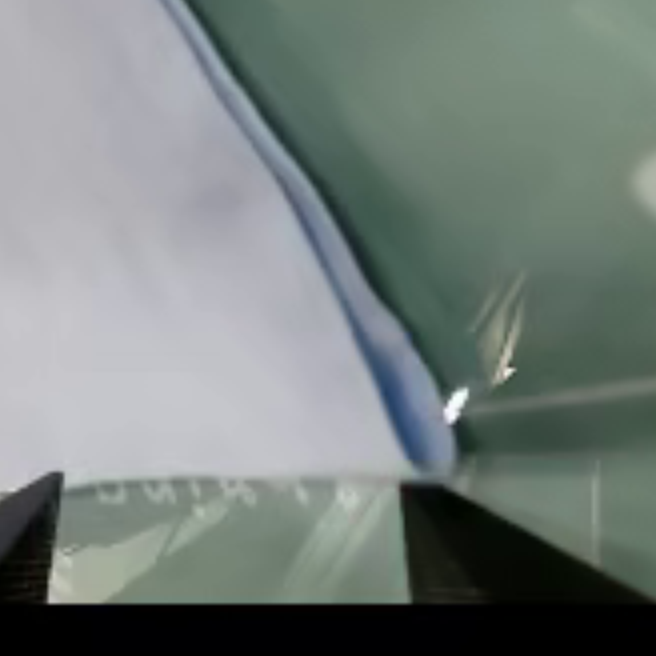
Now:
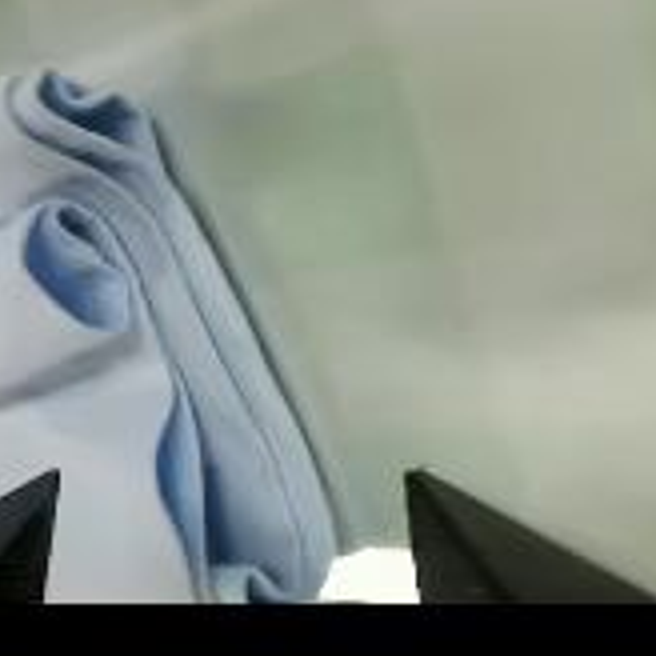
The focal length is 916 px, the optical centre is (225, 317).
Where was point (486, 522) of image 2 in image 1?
on the gripper
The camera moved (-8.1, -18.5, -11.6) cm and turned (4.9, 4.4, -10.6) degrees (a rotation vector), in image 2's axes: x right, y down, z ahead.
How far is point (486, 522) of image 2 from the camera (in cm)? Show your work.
Match in image 1: it moves with the camera, so can't triangulate
Estimated depth ≈ 16.5 cm
